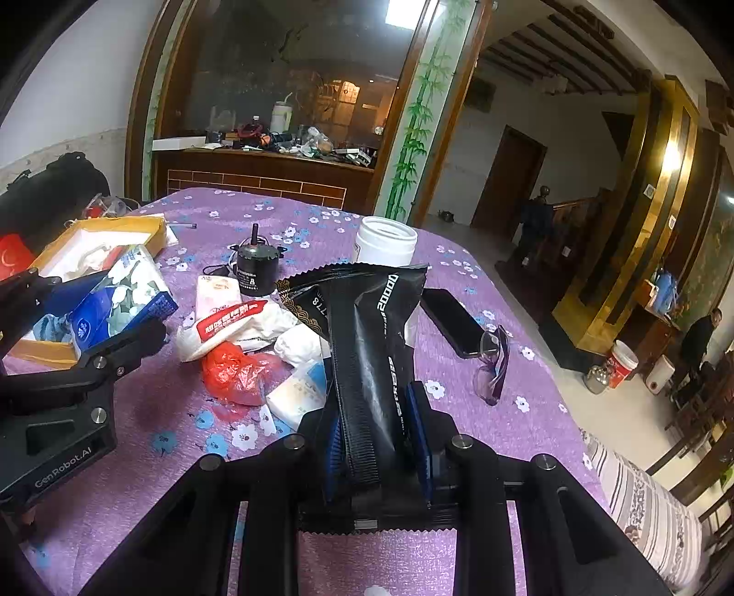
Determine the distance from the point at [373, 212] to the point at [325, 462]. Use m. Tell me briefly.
The actual distance between the point at [373, 212] and the point at [325, 462] is close to 1.35m.
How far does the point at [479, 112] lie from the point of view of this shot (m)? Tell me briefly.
The range from the camera to the point at [479, 112] is 3.51m.
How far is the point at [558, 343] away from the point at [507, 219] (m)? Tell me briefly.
The vector from the point at [558, 343] to the point at [507, 219] has a length of 3.36m.
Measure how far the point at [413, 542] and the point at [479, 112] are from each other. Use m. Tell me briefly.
A string stretched from the point at [413, 542] to the point at [479, 112] would measure 5.14m.
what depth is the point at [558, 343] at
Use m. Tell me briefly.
From the lens, the point at [558, 343] is about 1.93m away.
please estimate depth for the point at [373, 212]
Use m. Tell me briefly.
In camera coordinates, the point at [373, 212] has a depth of 1.31m.
